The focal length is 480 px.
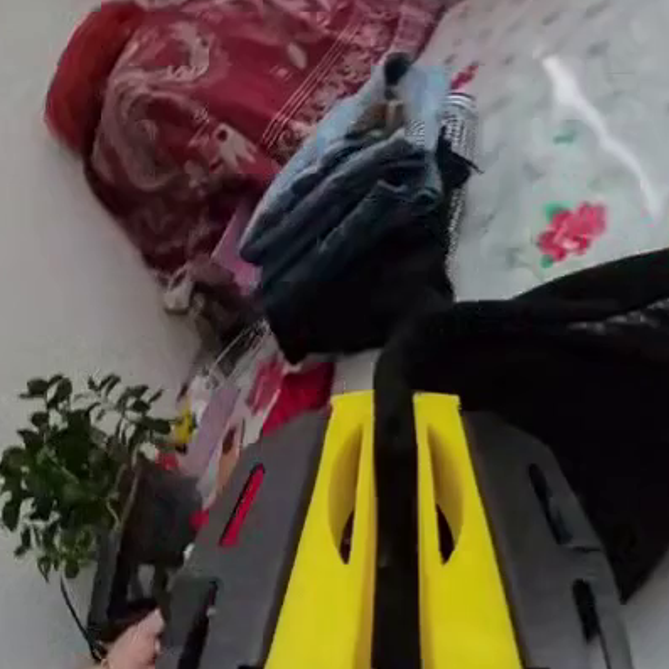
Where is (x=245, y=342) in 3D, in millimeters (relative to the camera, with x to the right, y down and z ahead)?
(-229, 18, 1208)

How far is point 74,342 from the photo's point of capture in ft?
4.29

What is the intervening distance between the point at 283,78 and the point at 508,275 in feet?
2.87

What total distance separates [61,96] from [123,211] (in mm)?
419

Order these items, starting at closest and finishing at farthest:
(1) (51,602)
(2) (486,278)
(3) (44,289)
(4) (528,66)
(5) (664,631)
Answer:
(5) (664,631), (2) (486,278), (4) (528,66), (1) (51,602), (3) (44,289)

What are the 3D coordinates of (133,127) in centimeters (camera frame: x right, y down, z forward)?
(-48.9, -51.2, 106.3)

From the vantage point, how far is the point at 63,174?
137.6 cm

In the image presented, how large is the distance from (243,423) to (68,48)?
1.26 meters

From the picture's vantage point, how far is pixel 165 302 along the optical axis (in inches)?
54.93

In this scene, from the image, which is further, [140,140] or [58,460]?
[140,140]

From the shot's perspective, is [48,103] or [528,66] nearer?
[528,66]

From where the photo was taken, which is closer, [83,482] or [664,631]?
[664,631]

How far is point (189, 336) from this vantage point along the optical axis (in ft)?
4.77

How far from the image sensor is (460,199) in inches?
26.38

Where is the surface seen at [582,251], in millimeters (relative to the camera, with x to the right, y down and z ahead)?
(250, -90, 442)

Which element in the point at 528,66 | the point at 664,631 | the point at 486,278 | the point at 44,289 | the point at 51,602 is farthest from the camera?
the point at 44,289

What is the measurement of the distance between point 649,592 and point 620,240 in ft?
1.05

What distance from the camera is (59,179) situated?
4.491ft

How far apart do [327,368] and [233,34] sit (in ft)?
3.00

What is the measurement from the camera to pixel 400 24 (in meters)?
1.26

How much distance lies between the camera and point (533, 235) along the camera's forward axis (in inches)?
20.42

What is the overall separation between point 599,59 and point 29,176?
155.0cm

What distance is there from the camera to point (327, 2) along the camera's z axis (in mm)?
1190
